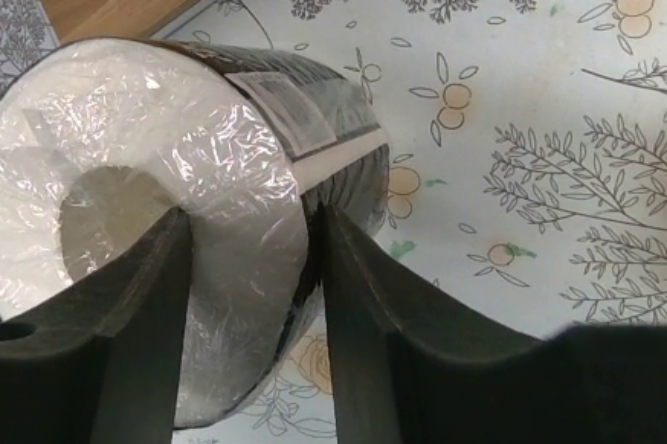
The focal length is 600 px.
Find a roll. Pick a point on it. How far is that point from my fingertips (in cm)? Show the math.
Where the fingertips would meet: at (257, 222), depth ≈ 14.9 cm
Roll: at (121, 130), depth ≈ 14.5 cm
Ahead = object depth - fingertip depth = 14.5 - 14.9 = -0.4 cm
Right of the fingertips ≈ -3.3 cm
Down from the fingertips ≈ -2.3 cm
Total distance = sqrt(ahead^2 + right^2 + down^2) = sqrt((-0.4)^2 + (-3.3)^2 + (-2.3)^2) = 4.0 cm
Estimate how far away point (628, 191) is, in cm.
19.4
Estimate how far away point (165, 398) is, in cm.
10.3
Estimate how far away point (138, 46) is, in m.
0.142
